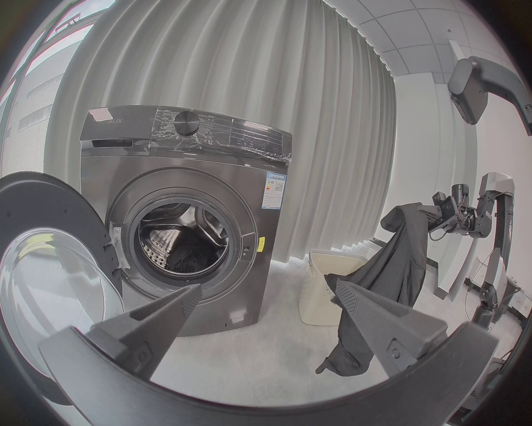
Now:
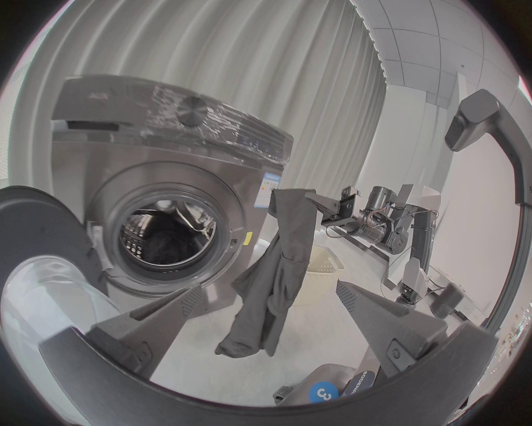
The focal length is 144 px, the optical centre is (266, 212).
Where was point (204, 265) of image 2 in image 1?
[220, 273]
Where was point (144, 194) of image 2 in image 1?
[155, 198]
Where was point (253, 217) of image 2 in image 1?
[263, 220]
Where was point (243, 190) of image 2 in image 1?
[247, 192]
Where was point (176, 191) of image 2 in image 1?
[183, 195]
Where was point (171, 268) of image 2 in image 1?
[188, 276]
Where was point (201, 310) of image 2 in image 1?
[221, 326]
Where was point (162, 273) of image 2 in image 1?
[178, 281]
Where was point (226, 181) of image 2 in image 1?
[228, 182]
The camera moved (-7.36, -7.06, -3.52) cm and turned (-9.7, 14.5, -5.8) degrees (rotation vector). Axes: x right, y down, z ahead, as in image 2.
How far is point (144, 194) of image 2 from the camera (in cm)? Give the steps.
In image 1: (155, 198)
Lens distortion: too large to triangulate
Depth ≈ 24.5 cm
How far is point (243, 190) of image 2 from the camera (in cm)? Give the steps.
In image 1: (247, 192)
Lens distortion: small
With the camera's turn undone = (247, 192) rotated by (9.7, -14.5, 5.8) degrees = (210, 160)
Shift in x = 210 − 243 = -33 px
Pixels from centre = 210 − 266 = -56 px
Depth = (focal length × move right − pixels from centre × move ahead) / shift = (144 × (-7.36) − (-56) × (-3.52)) / (-33) = (-1059.84 − 197.12) / (-33) = -1256.96 / (-33) = 38.1 cm
